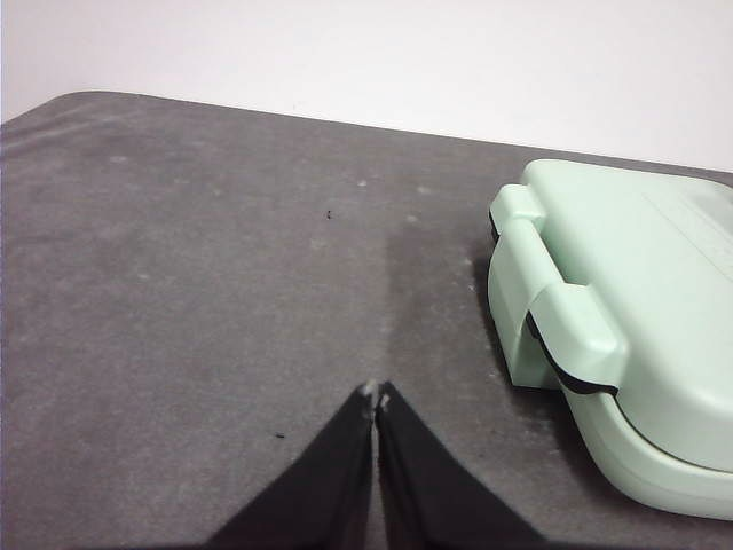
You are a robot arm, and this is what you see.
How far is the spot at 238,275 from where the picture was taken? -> 0.363 m
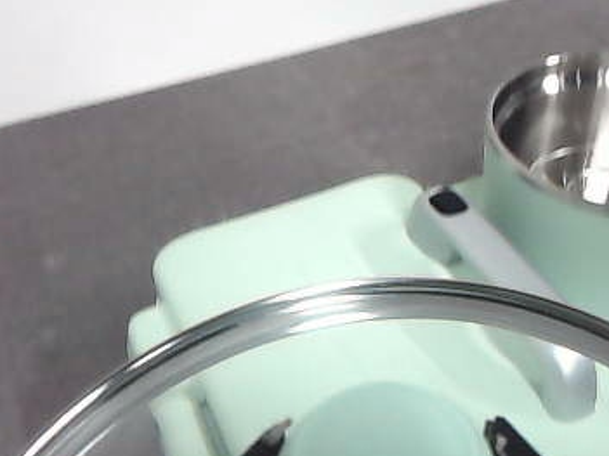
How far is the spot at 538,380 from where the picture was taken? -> 0.331 m
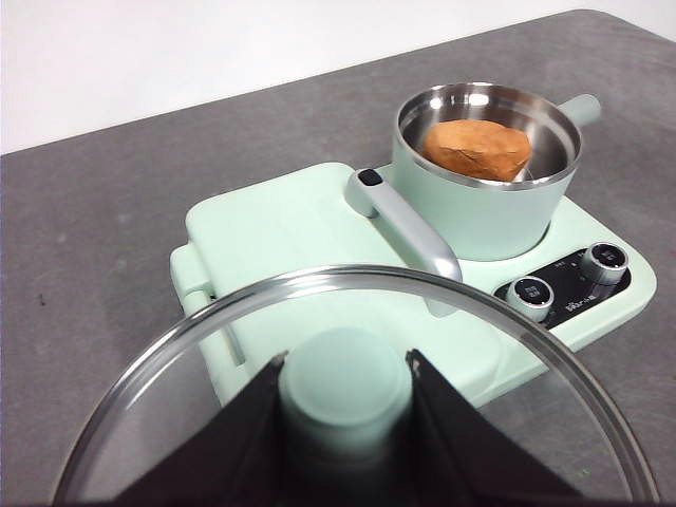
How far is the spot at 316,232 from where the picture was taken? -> 0.397 m
